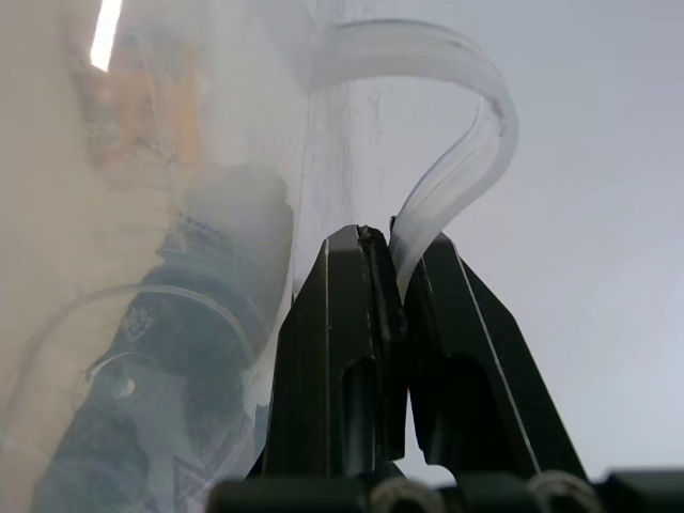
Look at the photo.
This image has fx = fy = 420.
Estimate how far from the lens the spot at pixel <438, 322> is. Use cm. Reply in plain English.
Measured from the camera, the spot at pixel <438, 322> is 6.2 cm away.

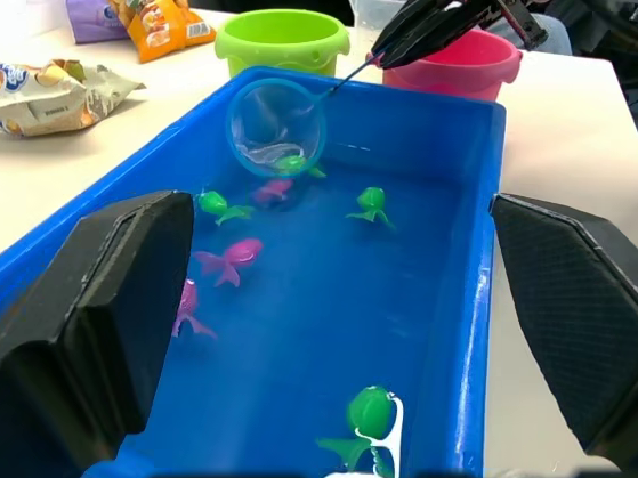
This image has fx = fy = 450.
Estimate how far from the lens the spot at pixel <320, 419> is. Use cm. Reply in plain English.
Measured from the camera, the spot at pixel <320, 419> is 19.9 cm away.

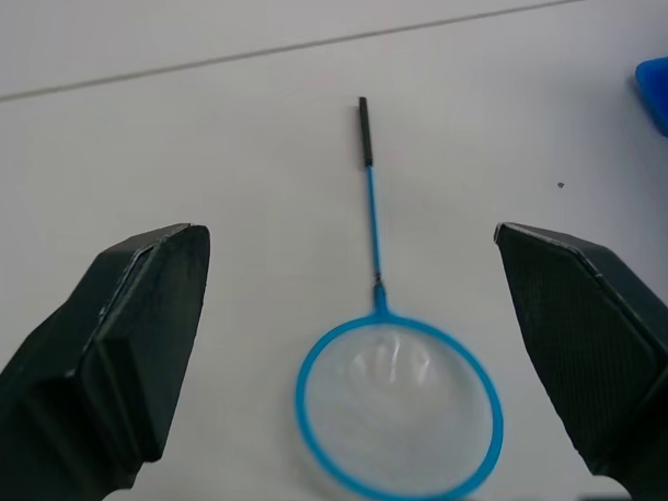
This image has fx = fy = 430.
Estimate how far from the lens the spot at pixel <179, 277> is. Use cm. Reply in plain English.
Measured from the camera, the spot at pixel <179, 277> is 7.9 cm away.

